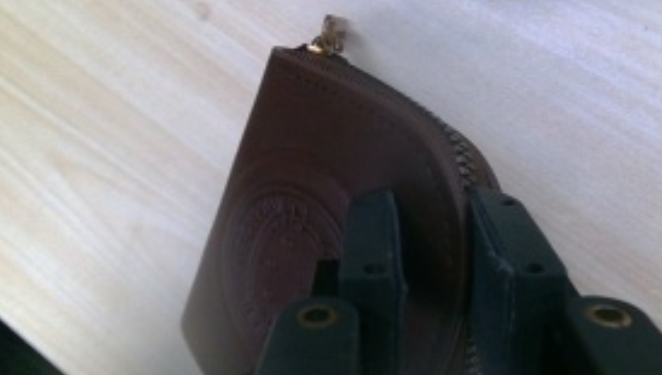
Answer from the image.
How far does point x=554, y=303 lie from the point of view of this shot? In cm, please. 7.4
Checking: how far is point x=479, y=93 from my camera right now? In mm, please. 157
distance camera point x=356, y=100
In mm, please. 123
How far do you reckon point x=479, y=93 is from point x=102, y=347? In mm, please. 170
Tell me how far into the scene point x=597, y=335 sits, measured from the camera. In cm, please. 6.3
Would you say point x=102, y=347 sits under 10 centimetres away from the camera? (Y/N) N
